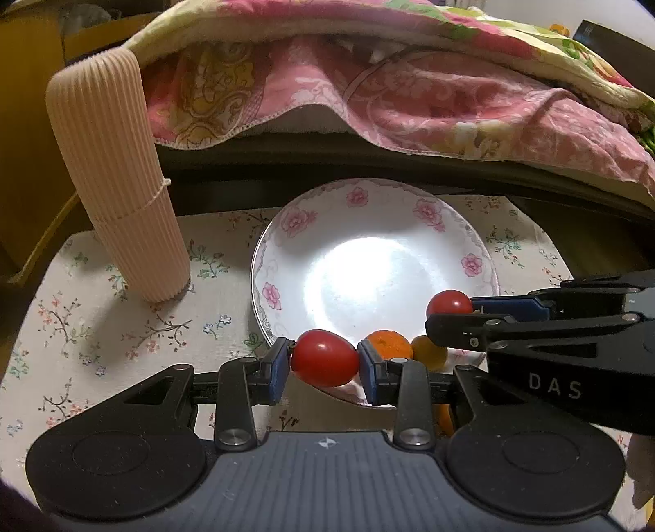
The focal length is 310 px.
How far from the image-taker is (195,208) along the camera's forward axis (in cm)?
26.2

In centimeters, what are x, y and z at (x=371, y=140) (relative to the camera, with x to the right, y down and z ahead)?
(3.4, -10.0, 20.9)

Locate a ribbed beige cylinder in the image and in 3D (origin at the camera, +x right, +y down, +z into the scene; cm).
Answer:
(119, 184), at (-11.7, -5.1, 13.9)

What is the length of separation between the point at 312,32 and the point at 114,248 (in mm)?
213

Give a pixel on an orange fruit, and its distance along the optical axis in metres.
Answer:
[389,346], 0.180 metres

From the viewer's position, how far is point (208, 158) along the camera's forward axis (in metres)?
0.251

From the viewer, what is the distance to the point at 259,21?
0.163 metres

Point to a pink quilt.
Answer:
(409, 94)

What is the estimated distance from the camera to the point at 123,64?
0.334 ft

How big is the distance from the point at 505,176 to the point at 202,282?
1.056 feet

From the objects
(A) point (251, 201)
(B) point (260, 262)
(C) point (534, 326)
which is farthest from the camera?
(A) point (251, 201)

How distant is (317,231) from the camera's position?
0.249m

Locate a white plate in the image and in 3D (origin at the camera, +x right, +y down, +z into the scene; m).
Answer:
(430, 213), at (0.090, -0.053, 0.249)

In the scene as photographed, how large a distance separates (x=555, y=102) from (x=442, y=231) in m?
0.228

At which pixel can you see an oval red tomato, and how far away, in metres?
(325, 358), 0.135 metres

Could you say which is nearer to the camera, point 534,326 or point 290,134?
point 534,326

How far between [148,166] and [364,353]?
15.8cm

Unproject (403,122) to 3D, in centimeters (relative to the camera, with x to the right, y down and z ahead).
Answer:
(6.0, -11.9, 21.1)

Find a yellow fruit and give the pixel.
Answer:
(430,351)

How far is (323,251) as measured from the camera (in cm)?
24.7

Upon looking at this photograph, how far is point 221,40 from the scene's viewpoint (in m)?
0.177

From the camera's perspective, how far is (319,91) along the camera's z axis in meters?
0.175

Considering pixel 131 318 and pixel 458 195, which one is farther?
pixel 458 195
